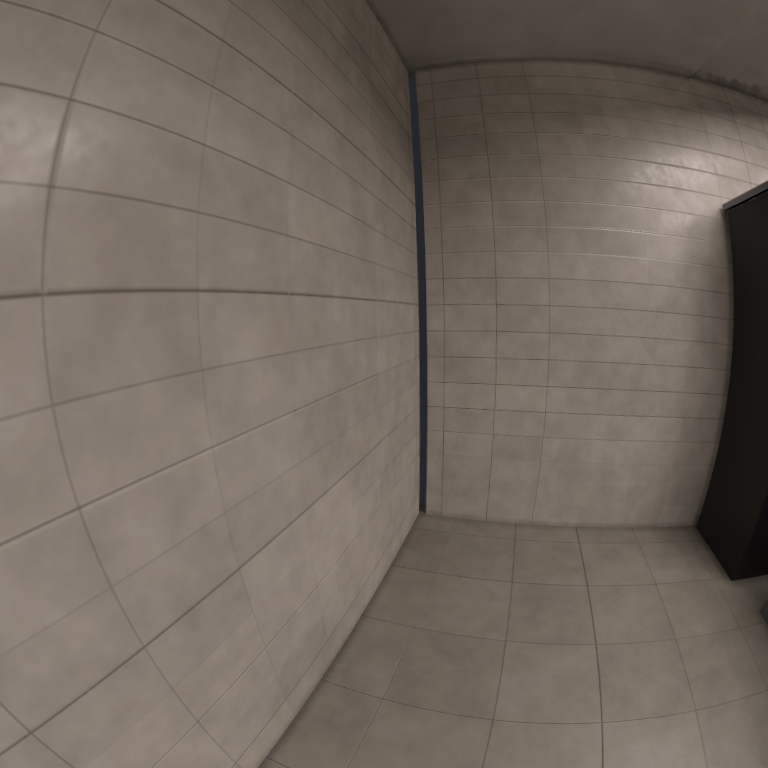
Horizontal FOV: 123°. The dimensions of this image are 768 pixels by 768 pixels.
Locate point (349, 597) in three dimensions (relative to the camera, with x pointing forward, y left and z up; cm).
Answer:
(126.2, 13.9, -86.1)

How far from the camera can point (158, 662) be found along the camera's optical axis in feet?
1.420

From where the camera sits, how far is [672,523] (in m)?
1.680

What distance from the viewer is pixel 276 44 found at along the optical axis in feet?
2.063

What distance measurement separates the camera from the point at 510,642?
114.9 cm

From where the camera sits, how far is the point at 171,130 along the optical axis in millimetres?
445

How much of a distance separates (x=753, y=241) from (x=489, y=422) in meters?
1.902

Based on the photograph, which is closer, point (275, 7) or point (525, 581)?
point (275, 7)

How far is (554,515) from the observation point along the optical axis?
196.7 cm

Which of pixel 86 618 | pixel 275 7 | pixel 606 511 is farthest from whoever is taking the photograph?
pixel 606 511

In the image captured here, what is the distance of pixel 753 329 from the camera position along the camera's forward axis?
1.140 metres

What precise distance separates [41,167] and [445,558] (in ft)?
6.988

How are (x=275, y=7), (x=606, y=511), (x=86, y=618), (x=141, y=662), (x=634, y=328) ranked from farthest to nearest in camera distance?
1. (x=606, y=511)
2. (x=634, y=328)
3. (x=275, y=7)
4. (x=141, y=662)
5. (x=86, y=618)

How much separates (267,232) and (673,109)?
249.6 cm

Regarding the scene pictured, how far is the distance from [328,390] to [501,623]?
49.30 inches

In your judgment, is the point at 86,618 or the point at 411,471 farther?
the point at 411,471

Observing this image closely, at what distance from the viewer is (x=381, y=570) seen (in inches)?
63.70

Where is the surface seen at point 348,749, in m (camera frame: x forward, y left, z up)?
(0.712, 0.114, -1.172)

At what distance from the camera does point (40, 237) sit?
28.4 cm

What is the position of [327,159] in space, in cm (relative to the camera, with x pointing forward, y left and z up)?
(96.8, 17.9, 71.0)

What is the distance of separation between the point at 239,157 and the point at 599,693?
1.972 metres

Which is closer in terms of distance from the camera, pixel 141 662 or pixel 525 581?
pixel 141 662

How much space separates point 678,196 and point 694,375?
3.440 ft
